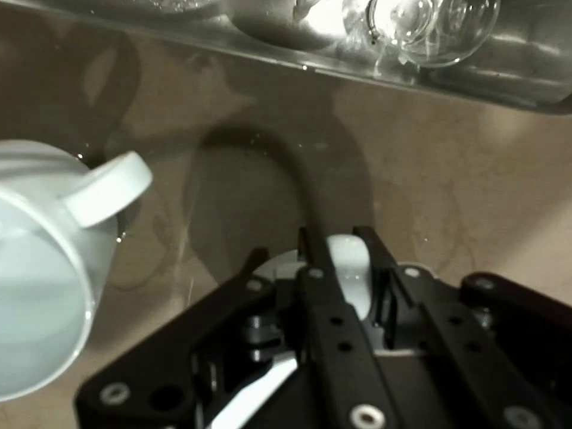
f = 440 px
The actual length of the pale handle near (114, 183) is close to 3.0 centimeters.
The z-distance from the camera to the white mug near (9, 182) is 14.2 centimeters.
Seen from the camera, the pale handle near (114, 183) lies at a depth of 14.6 centimeters.
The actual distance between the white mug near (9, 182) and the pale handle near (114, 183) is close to 3.3 centimeters.
